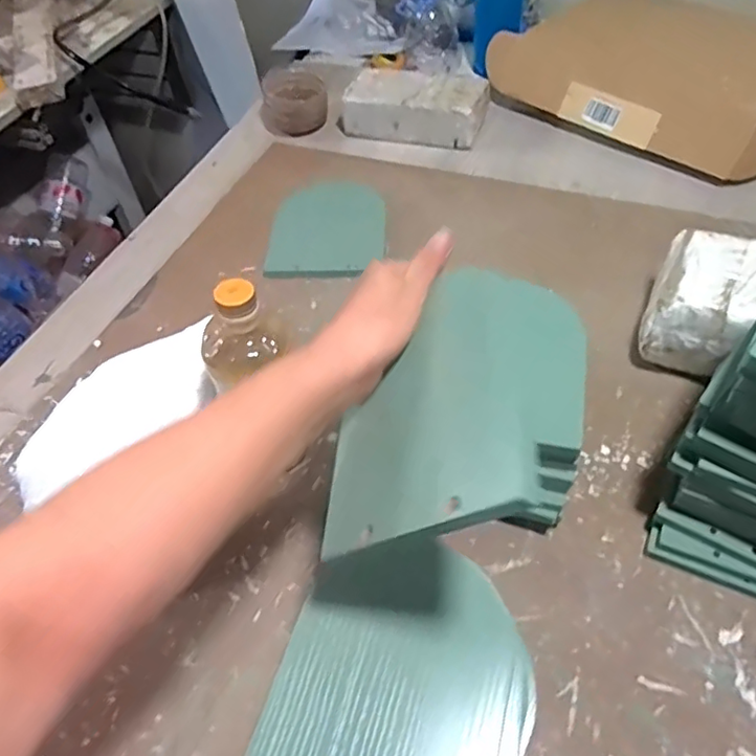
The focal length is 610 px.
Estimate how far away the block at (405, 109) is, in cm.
93.8
